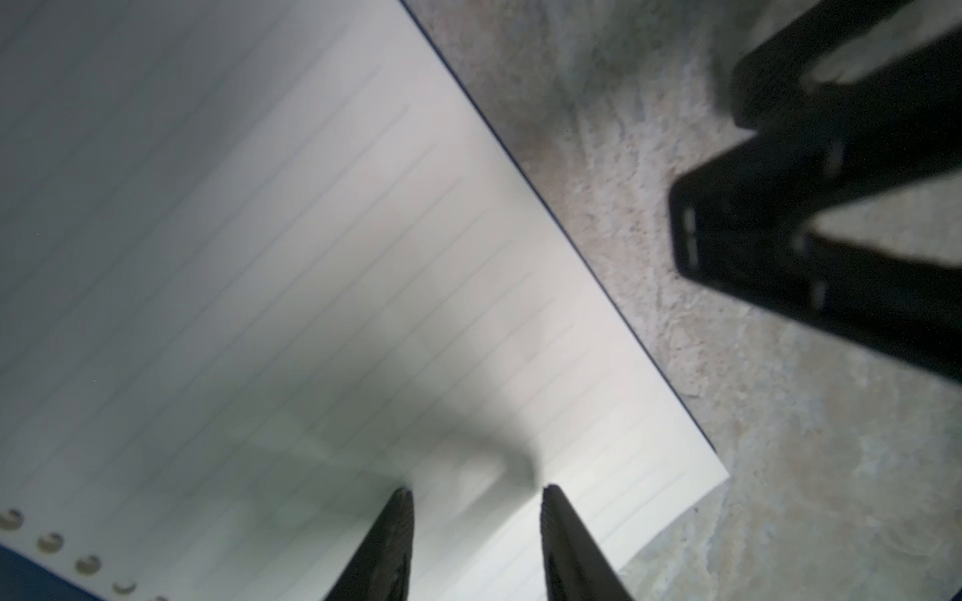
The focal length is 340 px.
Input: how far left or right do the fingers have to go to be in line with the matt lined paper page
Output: Left 44 mm.
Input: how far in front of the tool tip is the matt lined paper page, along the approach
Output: Approx. 16 mm.
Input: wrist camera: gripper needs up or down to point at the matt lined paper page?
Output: Up.
